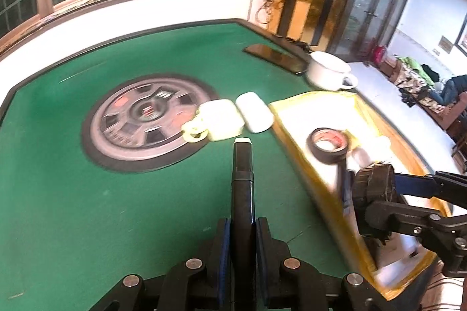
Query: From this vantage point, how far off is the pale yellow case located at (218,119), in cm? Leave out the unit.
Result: 26.1
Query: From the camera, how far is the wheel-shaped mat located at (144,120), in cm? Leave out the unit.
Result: 26.6
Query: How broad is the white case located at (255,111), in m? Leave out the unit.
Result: 0.037
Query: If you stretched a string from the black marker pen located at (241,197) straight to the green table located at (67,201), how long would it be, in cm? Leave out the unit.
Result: 21.8
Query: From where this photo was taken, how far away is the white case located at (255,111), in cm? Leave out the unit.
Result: 27.1
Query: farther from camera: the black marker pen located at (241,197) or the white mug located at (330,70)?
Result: white mug
